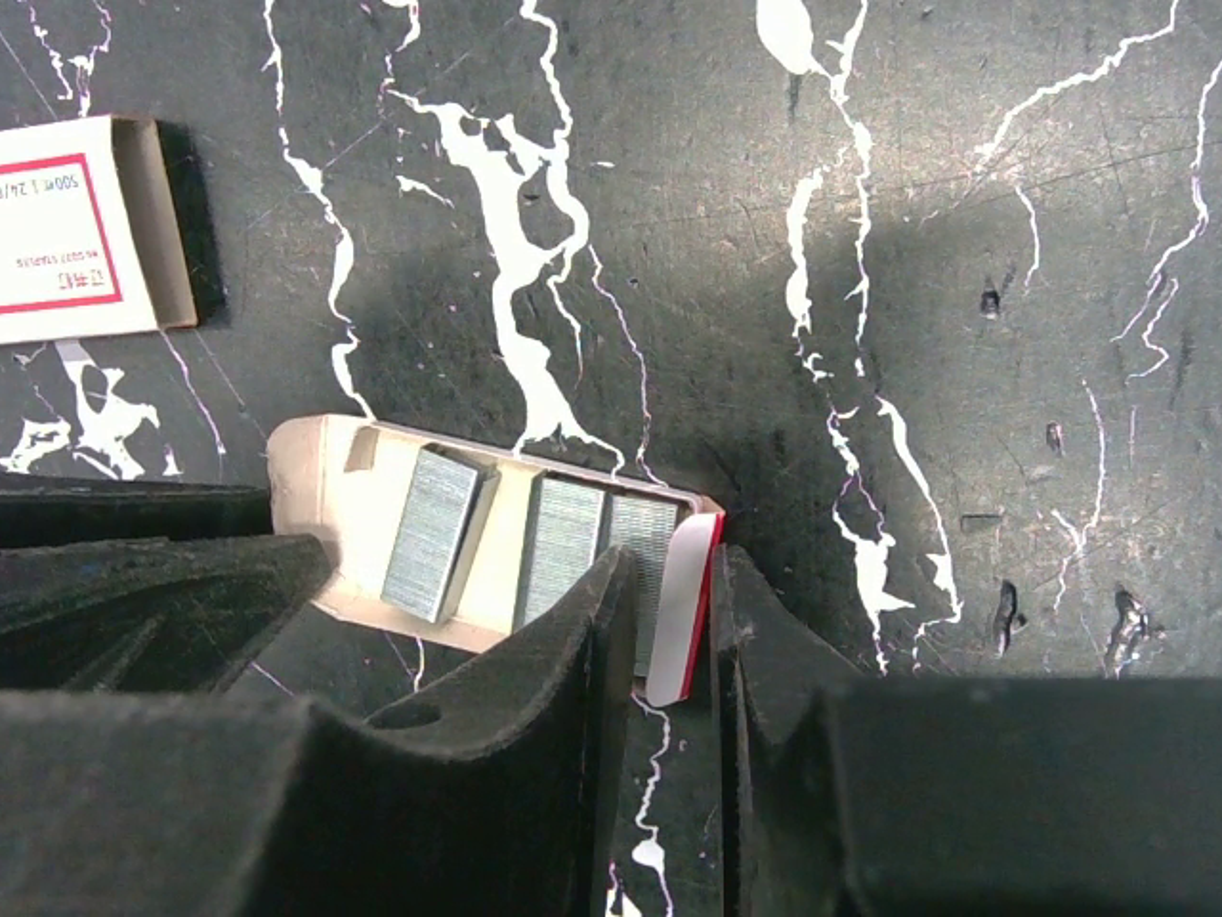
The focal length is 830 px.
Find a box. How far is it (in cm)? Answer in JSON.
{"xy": [41, 224], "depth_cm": 15.4}
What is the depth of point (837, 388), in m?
0.148
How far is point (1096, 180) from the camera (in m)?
0.133
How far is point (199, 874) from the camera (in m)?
0.032
